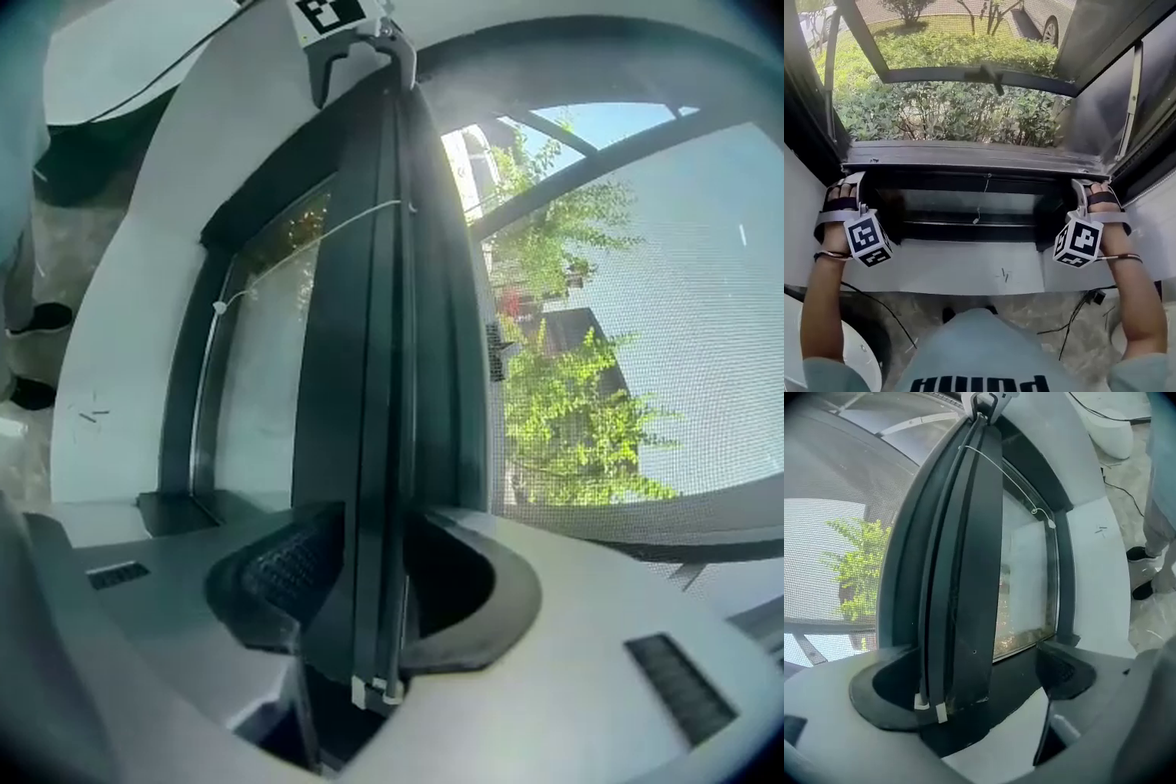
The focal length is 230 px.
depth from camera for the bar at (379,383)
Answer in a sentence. The estimated depth of the bar at (379,383) from the camera is 125 millimeters.
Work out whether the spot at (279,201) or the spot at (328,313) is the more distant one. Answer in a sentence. As for the spot at (279,201) and the spot at (328,313), the farther away is the spot at (279,201).
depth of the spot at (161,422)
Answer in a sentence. The camera depth at the spot at (161,422) is 418 millimeters.
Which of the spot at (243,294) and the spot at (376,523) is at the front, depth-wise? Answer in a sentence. Comparing the spot at (243,294) with the spot at (376,523), the nearer to the camera is the spot at (376,523).
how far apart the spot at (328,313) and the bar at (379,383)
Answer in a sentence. A straight line from the spot at (328,313) to the bar at (379,383) would be 63 millimeters long.
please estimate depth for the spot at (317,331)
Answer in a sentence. Looking through the camera, the spot at (317,331) is about 149 millimeters away.
